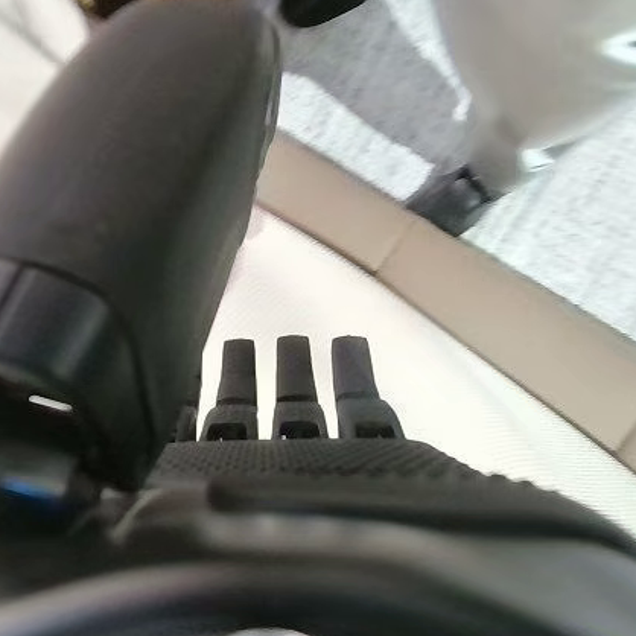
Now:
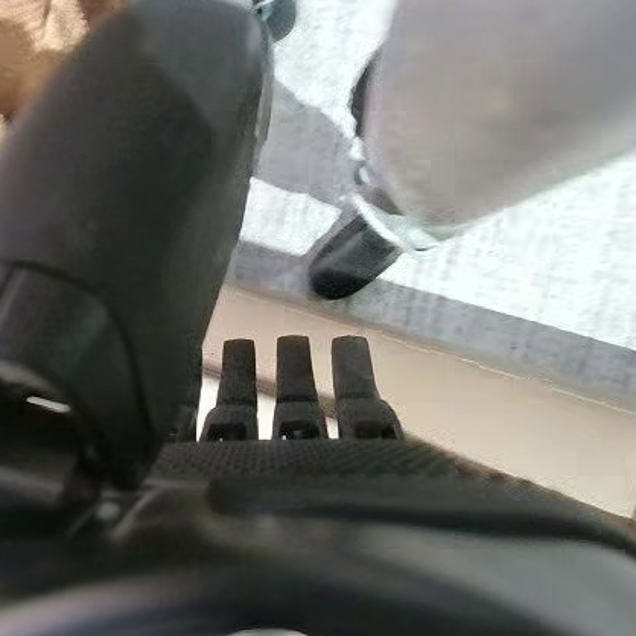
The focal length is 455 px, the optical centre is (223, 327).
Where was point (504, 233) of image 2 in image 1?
[575, 210]
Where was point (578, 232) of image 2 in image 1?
out of view
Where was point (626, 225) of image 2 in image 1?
out of view
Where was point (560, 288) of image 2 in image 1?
[613, 278]
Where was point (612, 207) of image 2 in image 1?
out of view
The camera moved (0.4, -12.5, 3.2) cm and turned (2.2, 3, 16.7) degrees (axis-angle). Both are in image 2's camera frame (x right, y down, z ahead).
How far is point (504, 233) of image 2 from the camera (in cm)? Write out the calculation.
In image 1: (575, 210)
Lens distortion: small
Corrected for the turn = (575, 210) rotated by (-2.2, -3, -16.7) degrees = (492, 144)
Shift in y = 144 − 233 = -89 px
Pixels from centre = 144 − 327 = -183 px
Depth = (focal length × move down − pixels from centre × move ahead) ÷ shift = (455 × (-12.5) − (-183) × 3.2) ÷ (-89) = (-5687.5 − (-585.6)) ÷ (-89) = -5101.9 ÷ (-89) = 57.3 cm
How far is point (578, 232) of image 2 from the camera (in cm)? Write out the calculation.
In image 1: out of view, so can't triangulate
Depth by eye ≈ 56.3 cm
